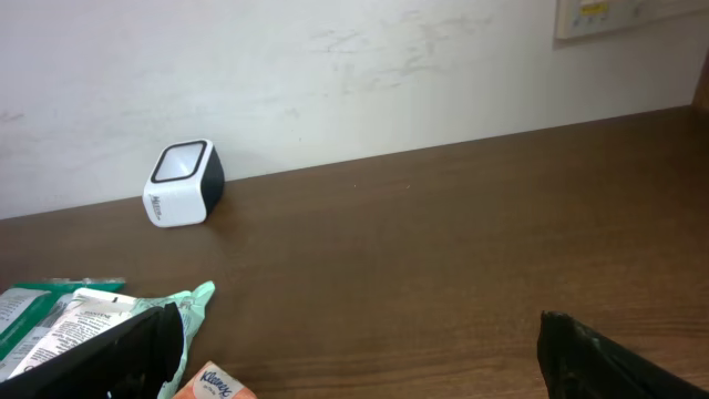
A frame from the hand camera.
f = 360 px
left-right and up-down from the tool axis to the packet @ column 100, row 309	237 mm left; 163 mm down.
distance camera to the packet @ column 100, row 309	334 mm.
